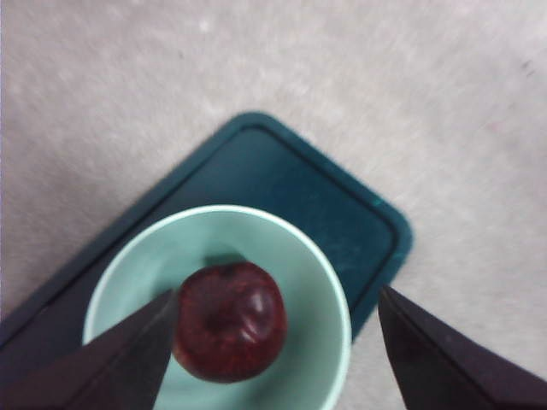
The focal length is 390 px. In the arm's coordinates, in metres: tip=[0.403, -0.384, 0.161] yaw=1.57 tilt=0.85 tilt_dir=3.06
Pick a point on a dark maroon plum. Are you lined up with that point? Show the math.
Dark maroon plum: at (229, 320)
Spot straight below the gripper: (267, 339)
Error right in the image ≈ -0.019 m
Error up in the image ≈ 0.007 m
Image right, in the arm's axes = (cos(yaw), sin(yaw)) = (cos(1.57), sin(1.57)) = (0.001, 1.000)
Image up, in the arm's axes = (-sin(yaw), cos(yaw)) = (-1.000, 0.001)
Move = error right × image right + error up × image up = -0.019 × (0.001, 1.000) + 0.007 × (-1.000, 0.001) = (-0.007, -0.019) m
Target = tip + move = (0.403, -0.384) + (-0.007, -0.019) = (0.396, -0.403) m
Length of the move = √((-0.007)² + (-0.019)²) = 0.02025 m
Lined up (within 0.02 m)? 0.02025 ≥ 0.02, so no
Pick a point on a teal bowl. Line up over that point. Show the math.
Teal bowl: at (318, 283)
Spot straight below the gripper: (267, 339)
Error right in the image ≈ 0.027 m
Error up in the image ≈ 0.030 m
Image right, in the arm's axes = (cos(yaw), sin(yaw)) = (cos(1.57), sin(1.57)) = (0.001, 1.000)
Image up, in the arm's axes = (-sin(yaw), cos(yaw)) = (-1.000, 0.001)
Move = error right × image right + error up × image up = 0.027 × (0.001, 1.000) + 0.030 × (-1.000, 0.001) = (-0.030, 0.027) m
Target = tip + move = (0.403, -0.384) + (-0.030, 0.027) = (0.373, -0.357) m
Length of the move = √((-0.030)² + 0.027²) = 0.040 m
Lined up before the move (within 0.02 m)? 0.040 ≥ 0.02, so no
